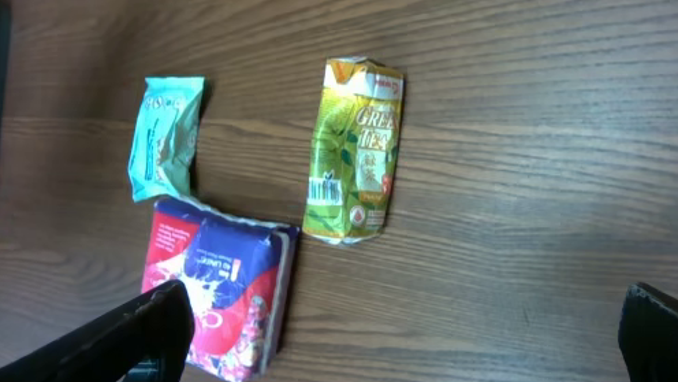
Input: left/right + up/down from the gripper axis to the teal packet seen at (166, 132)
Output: Left 0.230 meters and down 0.095 meters
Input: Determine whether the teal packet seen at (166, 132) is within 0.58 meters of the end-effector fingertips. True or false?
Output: True
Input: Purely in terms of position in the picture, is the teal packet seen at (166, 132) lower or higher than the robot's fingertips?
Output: Higher
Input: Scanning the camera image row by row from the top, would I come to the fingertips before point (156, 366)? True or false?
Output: True
